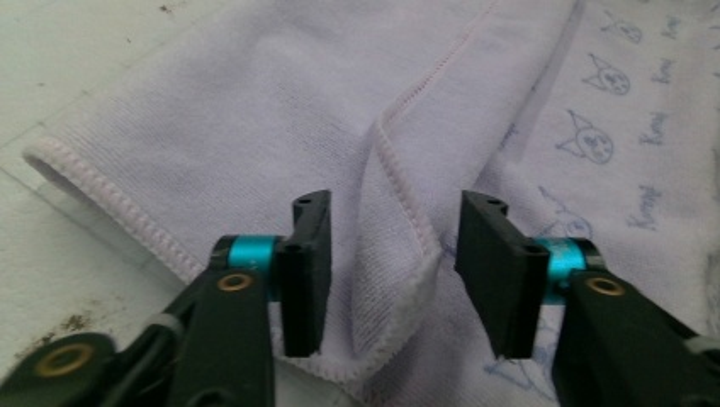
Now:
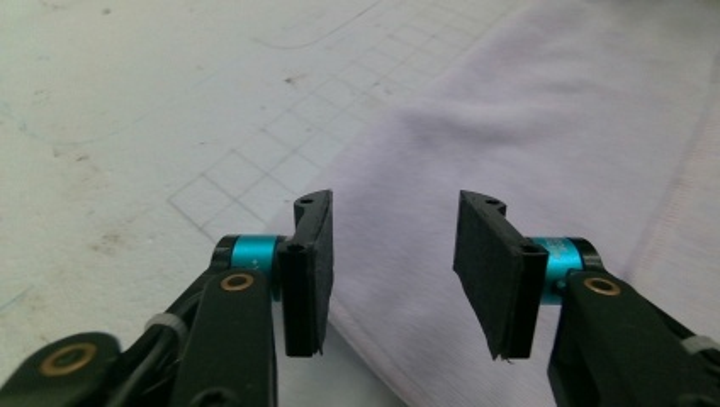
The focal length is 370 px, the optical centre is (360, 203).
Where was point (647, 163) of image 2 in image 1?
[568, 97]
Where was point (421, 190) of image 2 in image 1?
[325, 133]
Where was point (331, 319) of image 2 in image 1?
hidden
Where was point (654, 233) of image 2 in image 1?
[574, 168]
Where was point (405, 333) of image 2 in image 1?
hidden
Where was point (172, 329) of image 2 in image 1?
on the gripper
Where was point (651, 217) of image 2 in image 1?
[571, 152]
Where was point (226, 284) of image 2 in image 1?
on the gripper
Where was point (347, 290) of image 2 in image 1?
hidden
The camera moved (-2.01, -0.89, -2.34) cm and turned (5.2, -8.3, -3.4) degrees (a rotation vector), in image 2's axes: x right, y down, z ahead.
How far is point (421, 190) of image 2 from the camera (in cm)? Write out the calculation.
Same point in image 1: (325, 133)
Lens distortion: small
Corrected for the turn = (325, 133) rotated by (-5.2, 8.3, 3.4) degrees = (382, 167)
Disparity in x = 382 − 421 = -39 px
Pixels from centre = 382 − 360 = 22 px
Depth = (focal length × move right − pixels from centre × move ahead) ÷ disparity = (370 × (-2.01) − 22 × (-2.34)) ÷ (-39) = (-743.7 − (-51.48)) ÷ (-39) = -692.22 ÷ (-39) = 17.7 cm
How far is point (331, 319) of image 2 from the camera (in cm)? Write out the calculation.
Same point in image 1: hidden, so can't triangulate
Estimated depth ≈ 13.9 cm
